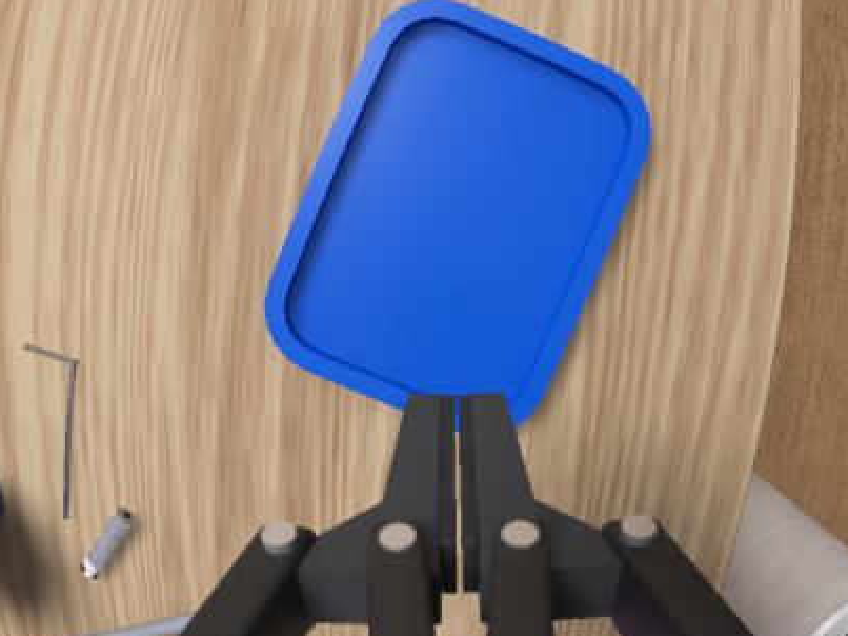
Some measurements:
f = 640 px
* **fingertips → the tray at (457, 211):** 14.4 cm
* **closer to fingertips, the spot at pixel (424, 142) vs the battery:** The spot at pixel (424, 142)
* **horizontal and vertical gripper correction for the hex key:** 17.5 cm to the left, 7.7 cm down
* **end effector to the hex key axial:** 11.8 cm
